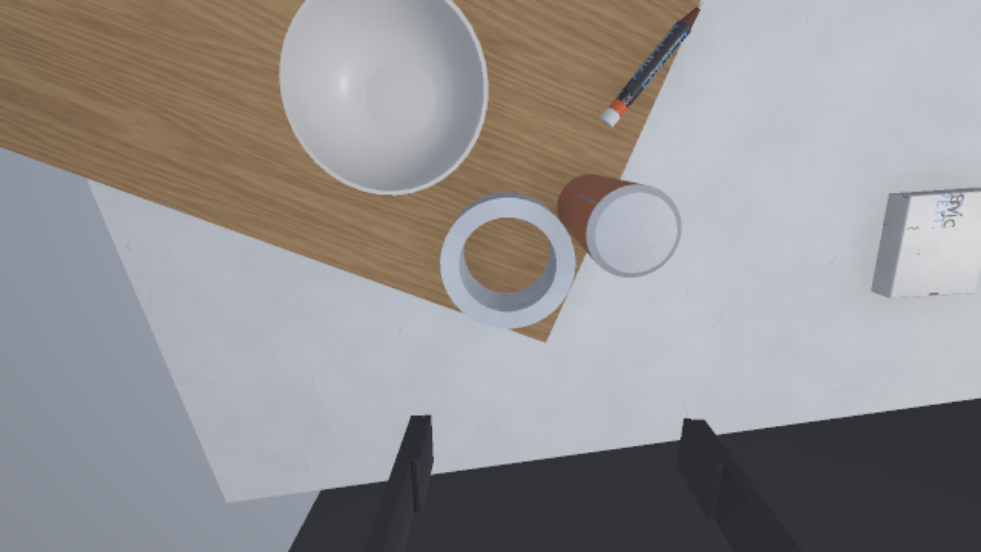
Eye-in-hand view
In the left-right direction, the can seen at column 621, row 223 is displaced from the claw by 49 mm to the right.
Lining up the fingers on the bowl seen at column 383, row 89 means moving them 112 mm to the left and 129 mm up.
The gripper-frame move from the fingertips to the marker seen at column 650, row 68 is 95 mm to the right, 142 mm up and 249 mm forward.
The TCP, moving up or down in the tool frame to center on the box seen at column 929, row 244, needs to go 8 mm up.
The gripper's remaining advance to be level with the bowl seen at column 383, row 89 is 256 mm.
